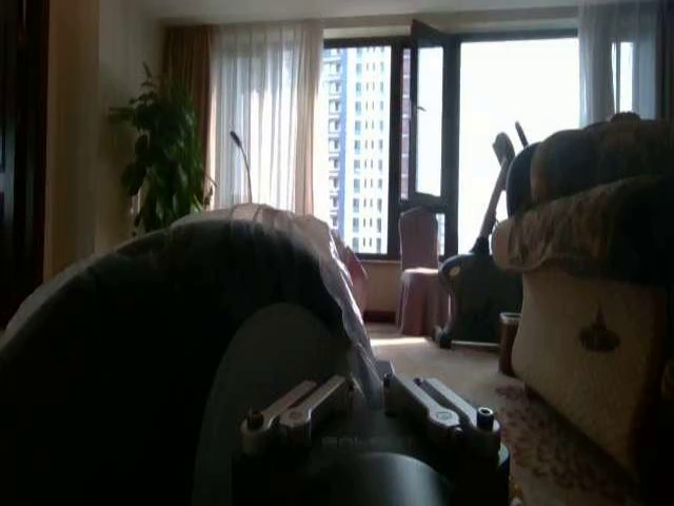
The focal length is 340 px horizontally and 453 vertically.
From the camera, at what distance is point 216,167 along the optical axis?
12.158 feet

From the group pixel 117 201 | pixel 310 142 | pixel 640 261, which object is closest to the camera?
pixel 640 261

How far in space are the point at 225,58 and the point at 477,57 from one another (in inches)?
106.60

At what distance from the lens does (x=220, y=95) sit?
3706 mm

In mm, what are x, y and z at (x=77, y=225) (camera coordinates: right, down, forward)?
(-2146, -222, 2791)

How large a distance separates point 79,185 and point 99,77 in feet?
2.259

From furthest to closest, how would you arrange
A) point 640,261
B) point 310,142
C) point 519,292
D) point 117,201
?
point 310,142 → point 117,201 → point 519,292 → point 640,261

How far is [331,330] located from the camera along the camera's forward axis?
0.211 m

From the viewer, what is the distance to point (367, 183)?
3.714 m

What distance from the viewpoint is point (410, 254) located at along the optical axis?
133.95 inches

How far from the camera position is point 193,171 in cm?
308.3

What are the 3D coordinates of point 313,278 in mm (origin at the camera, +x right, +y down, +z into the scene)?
(-16, 8, 214)

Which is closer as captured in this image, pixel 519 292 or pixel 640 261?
pixel 640 261

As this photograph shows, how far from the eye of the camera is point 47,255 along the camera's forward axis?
2766 mm

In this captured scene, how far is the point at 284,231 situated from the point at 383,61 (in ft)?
12.706

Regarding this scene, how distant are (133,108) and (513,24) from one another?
143.99 inches

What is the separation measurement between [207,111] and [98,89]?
1.028 meters

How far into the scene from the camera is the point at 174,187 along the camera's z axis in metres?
2.950

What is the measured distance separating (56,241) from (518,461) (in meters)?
3.430

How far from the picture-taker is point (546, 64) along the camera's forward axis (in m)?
3.511

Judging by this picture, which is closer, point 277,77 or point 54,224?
point 54,224

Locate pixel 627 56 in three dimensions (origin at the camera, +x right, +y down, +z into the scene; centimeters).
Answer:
(276.1, -147.1, 325.7)

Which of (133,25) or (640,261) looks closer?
(640,261)
